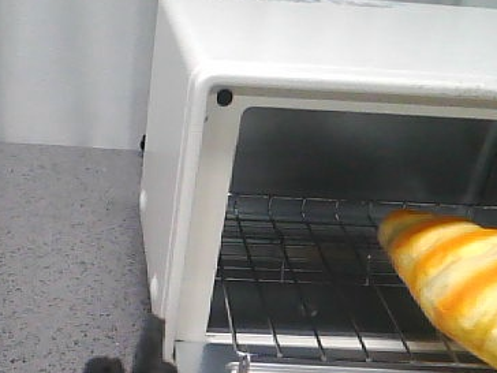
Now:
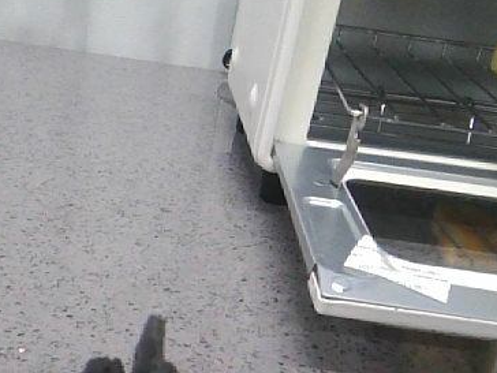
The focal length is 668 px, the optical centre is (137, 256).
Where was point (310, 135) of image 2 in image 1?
[210, 326]
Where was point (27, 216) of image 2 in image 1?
out of view
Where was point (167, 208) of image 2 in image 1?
out of view
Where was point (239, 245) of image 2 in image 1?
out of view
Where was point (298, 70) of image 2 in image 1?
[189, 287]
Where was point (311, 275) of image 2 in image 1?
out of view
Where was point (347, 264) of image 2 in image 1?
out of view
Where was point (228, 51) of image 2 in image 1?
[145, 134]
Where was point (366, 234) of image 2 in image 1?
out of view
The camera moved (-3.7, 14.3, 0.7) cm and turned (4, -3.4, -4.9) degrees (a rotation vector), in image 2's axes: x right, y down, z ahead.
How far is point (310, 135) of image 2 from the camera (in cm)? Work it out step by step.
Match in image 1: (210, 326)
Lens distortion: small
With the camera's turn undone = (210, 326) rotated by (-4, 3.4, 4.9) degrees = (243, 382)
Parallax in y = 382 - 135 = 247 px
Pixels from centre = 382 - 256 = 126 px
Depth = (focal length * move down - pixels from centre * move ahead) / parallax = (668 * 14.3 - 126 * 0.7) / 247 = (9552.4 - 88.2) / 247 = 9464.2 / 247 = 38.3 cm
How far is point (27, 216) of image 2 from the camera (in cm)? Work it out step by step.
Match in image 1: out of view, so can't triangulate
Depth by eye: about 35.1 cm
